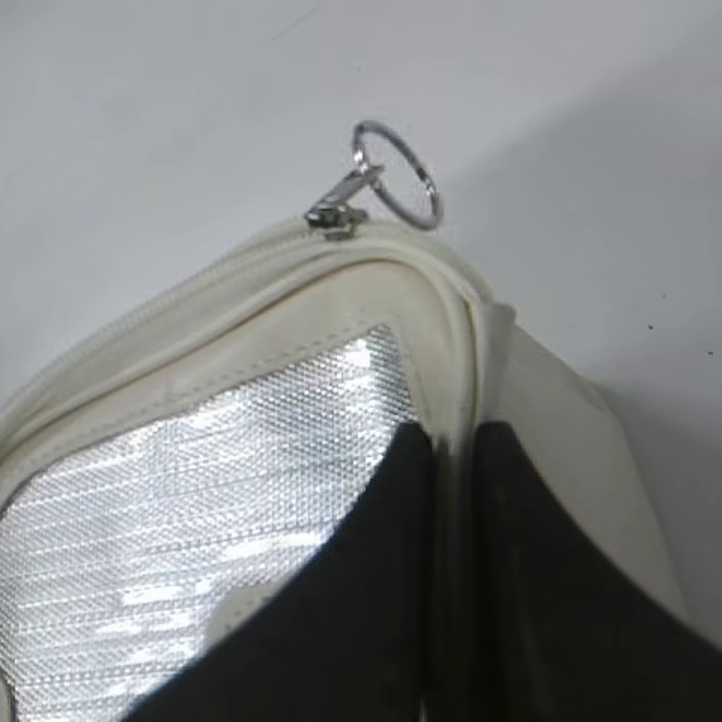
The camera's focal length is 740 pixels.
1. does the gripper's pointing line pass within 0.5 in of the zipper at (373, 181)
no
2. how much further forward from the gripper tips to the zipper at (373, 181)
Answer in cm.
20.2 cm
